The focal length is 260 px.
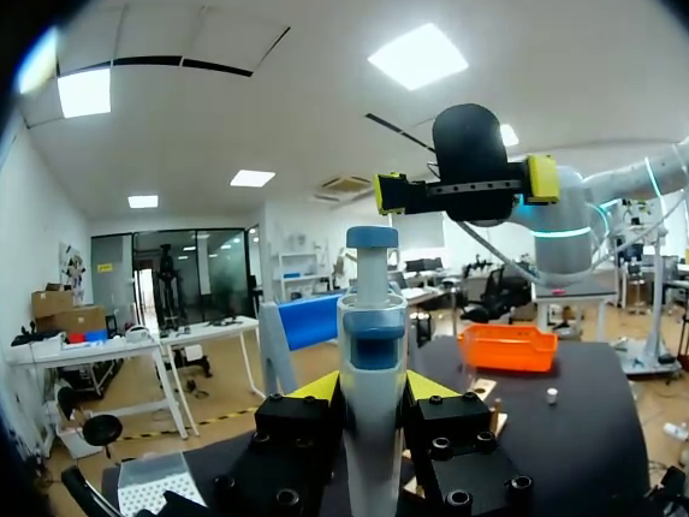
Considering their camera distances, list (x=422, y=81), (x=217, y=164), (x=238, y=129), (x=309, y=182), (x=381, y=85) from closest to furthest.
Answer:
(x=422, y=81)
(x=381, y=85)
(x=238, y=129)
(x=217, y=164)
(x=309, y=182)

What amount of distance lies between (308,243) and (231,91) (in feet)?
12.824

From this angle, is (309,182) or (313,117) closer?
(313,117)

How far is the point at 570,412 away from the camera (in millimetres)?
270

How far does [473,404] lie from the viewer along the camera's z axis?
0.060m

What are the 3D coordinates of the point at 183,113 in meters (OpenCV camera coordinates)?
(-1.582, -1.413, 1.804)

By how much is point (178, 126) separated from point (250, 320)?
2118mm

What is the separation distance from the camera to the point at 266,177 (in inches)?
146.12

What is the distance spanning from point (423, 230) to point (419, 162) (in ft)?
9.094

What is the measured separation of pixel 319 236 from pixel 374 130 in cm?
320.6

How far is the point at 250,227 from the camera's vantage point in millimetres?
5895

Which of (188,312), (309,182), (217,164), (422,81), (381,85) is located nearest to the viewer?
(422,81)

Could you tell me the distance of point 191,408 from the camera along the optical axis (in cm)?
166.9

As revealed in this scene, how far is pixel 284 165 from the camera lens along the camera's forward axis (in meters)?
3.489

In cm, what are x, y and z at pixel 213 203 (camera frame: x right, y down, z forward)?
(-270.7, -115.4, 469.4)

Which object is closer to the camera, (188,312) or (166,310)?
(166,310)

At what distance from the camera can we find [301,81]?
1.765 meters

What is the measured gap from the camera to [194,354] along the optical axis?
250.4 centimetres

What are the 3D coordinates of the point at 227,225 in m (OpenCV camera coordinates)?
(-2.819, -0.827, 5.689)

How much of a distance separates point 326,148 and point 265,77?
153.9 centimetres

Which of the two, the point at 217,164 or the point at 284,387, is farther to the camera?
the point at 217,164

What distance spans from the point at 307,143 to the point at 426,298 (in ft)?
7.517

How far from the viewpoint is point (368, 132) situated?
9.096 feet
